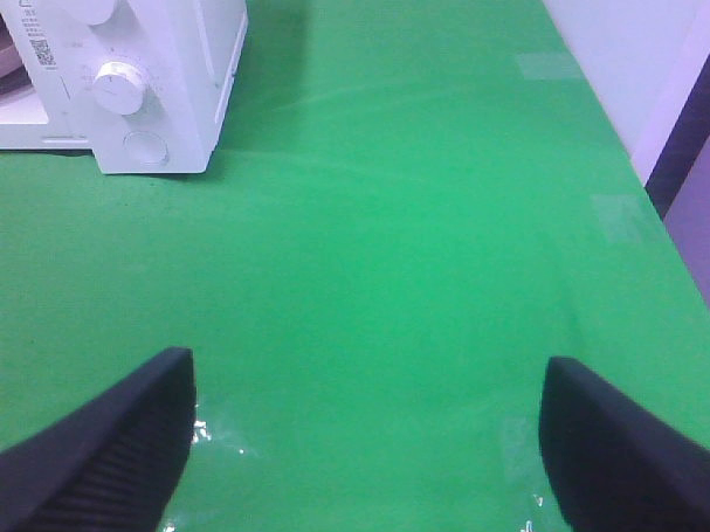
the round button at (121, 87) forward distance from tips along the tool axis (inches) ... 13.8
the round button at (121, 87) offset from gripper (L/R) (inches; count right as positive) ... -7.1
